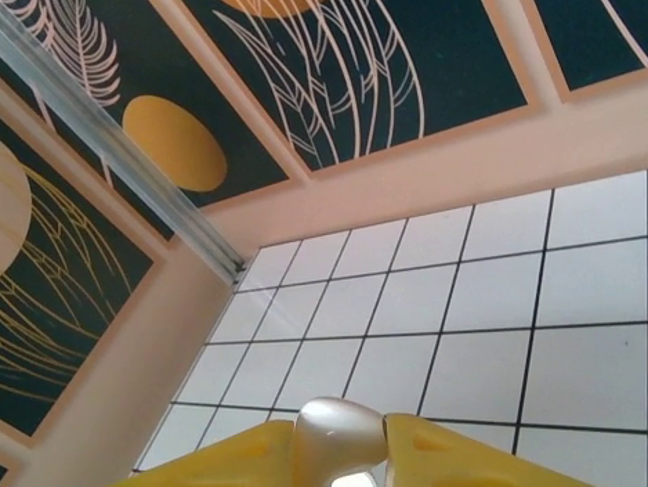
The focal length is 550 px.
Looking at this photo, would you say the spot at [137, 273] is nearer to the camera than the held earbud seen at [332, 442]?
no
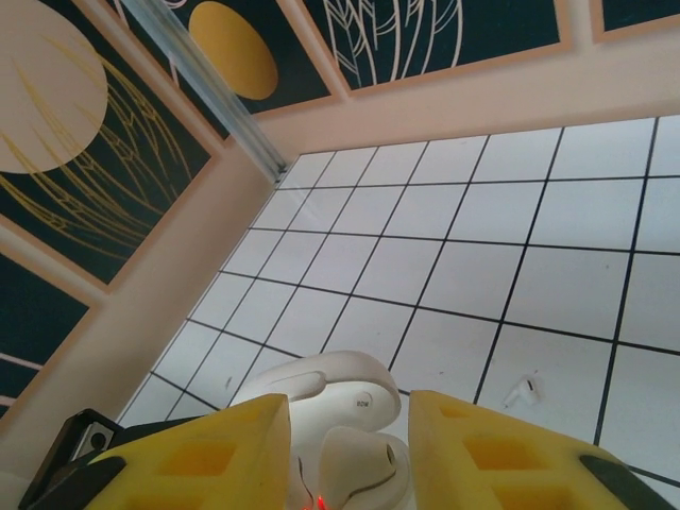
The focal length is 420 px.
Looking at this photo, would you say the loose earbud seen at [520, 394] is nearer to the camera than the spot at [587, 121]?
yes
